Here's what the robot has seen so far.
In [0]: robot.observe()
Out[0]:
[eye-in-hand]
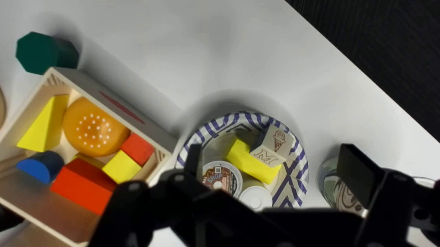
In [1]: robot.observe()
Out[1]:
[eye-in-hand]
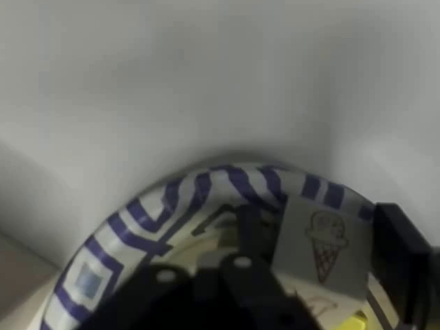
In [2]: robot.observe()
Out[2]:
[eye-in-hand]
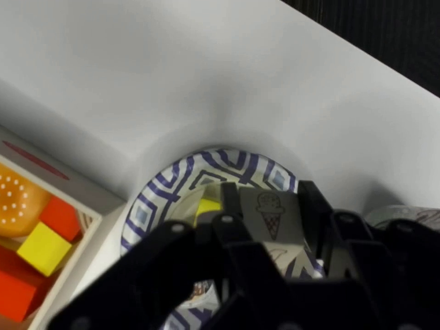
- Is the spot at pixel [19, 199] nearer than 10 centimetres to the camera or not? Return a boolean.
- false
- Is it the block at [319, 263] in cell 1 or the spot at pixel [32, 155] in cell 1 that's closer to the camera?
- The block at [319, 263] in cell 1, by the look of it.
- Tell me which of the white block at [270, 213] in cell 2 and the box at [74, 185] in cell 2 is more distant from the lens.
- The box lies farther out.
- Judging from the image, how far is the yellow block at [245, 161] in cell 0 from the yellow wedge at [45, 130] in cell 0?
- Around 20.2 centimetres.
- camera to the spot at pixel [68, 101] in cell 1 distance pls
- 20.5 centimetres, roughly.
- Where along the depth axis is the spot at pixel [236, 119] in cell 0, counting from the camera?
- Looks like 25.9 centimetres.
